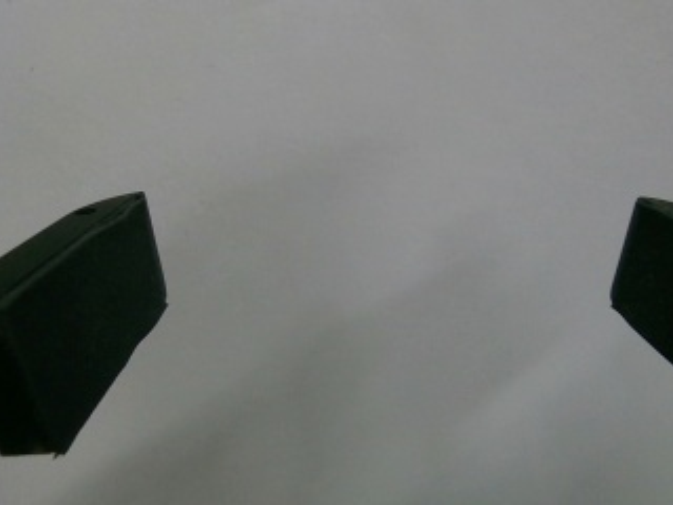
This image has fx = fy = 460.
Estimate the true distance between the point at [30, 221] and the point at [558, 482]. Measure in cm. Answer: 19.1
What's the range from the camera to the point at [369, 388]? Measure in cm. Answer: 13.8
Who's farther from the camera here, the point at [558, 482] or the point at [613, 49]? Answer: point at [613, 49]
Ranking the point at [152, 442] and the point at [245, 253] by distance from the camera, which comes out farther? Answer: point at [245, 253]
Depth of the point at [337, 245] from the viewer? Measure in cm. Answer: 16.0
At what distance from the camera does the point at [30, 221] appear? Measure in cm. Answer: 16.7
Say how far the point at [337, 245] is from the point at [152, 442]. Measure in cm. Answer: 8.3
